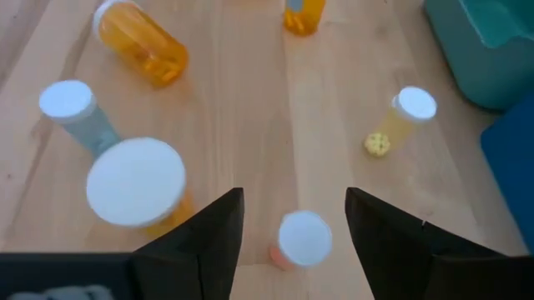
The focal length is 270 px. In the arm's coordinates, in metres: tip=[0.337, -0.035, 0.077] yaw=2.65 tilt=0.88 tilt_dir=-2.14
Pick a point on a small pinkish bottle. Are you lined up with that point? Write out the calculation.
Small pinkish bottle: at (302, 238)
Going straight down, the gripper lands at: (284, 215)
Error right in the image ≈ 0.009 m
Error up in the image ≈ -0.011 m
Image right, in the arm's axes = (cos(yaw), sin(yaw)) = (cos(2.65), sin(2.65)) = (-0.882, 0.472)
Image up, in the arm's axes = (-sin(yaw), cos(yaw)) = (-0.472, -0.882)
Move = error right × image right + error up × image up = 0.009 × (-0.882, 0.472) + (-0.011) × (-0.472, -0.882) = (-0.003, 0.014) m
Goal = tip + move = (0.337, -0.035) + (-0.003, 0.014) = (0.334, -0.021) m
Distance to move = √((-0.003)² + 0.014²) = 0.014 m
Lined up (within 0.02 m)? 0.014 < 0.02, so yes
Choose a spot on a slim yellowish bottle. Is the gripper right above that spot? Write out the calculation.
Slim yellowish bottle: at (402, 118)
Going straight down, the gripper lands at: (284, 215)
Error right in the image ≈ 0.083 m
Error up in the image ≈ 0.069 m
Image right, in the arm's axes = (cos(yaw), sin(yaw)) = (cos(2.65), sin(2.65)) = (-0.882, 0.472)
Image up, in the arm's axes = (-sin(yaw), cos(yaw)) = (-0.472, -0.882)
Move = error right × image right + error up × image up = 0.083 × (-0.882, 0.472) + 0.069 × (-0.472, -0.882) = (-0.106, -0.022) m
Goal = tip + move = (0.337, -0.035) + (-0.106, -0.022) = (0.231, -0.057) m
Distance to move = √((-0.106)² + (-0.022)²) = 0.108 m
Lined up (within 0.02 m)? 0.108 ≥ 0.02, so no
